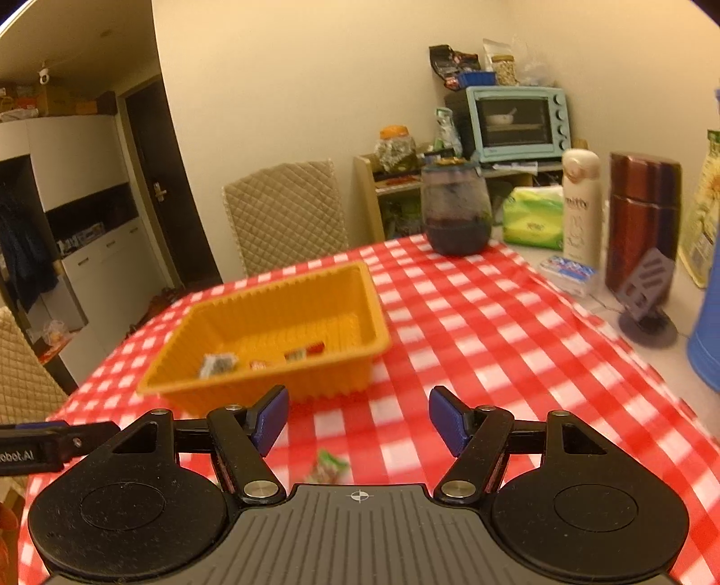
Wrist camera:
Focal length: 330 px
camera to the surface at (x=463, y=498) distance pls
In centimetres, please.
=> 5.5 centimeters
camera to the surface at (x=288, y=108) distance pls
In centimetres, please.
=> 124.0 centimeters
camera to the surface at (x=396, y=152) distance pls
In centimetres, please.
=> 118.6 centimeters
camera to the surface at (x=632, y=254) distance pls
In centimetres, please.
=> 34.2 centimeters
